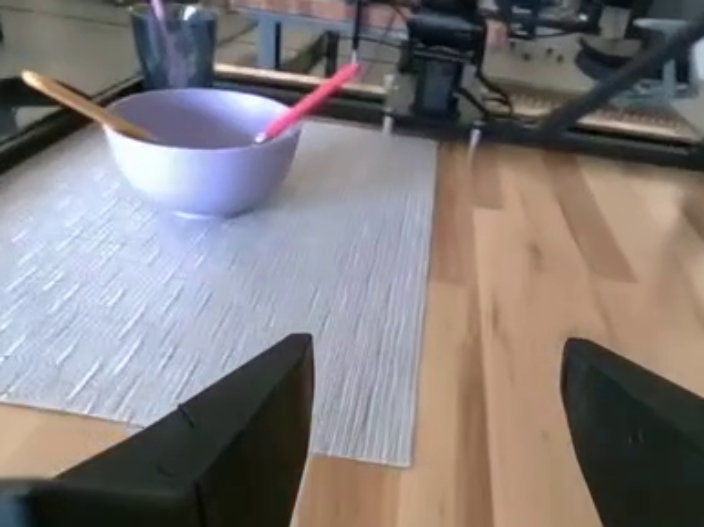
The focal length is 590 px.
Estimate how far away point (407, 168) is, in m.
0.624
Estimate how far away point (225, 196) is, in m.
0.445
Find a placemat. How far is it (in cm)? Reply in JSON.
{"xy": [66, 299], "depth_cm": 36.9}
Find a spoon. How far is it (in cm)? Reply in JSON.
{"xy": [90, 106], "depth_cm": 42.3}
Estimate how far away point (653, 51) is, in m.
0.632
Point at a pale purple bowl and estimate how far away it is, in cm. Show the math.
Position in the image: (207, 175)
Endpoints: (112, 152), (294, 152)
Span in pixels = 294 - 112 = 182 px
True span ≈ 13.2 cm
Depth = focal length · true span / span in pixels = 590 · 13.2 / 182 = 42.8 cm
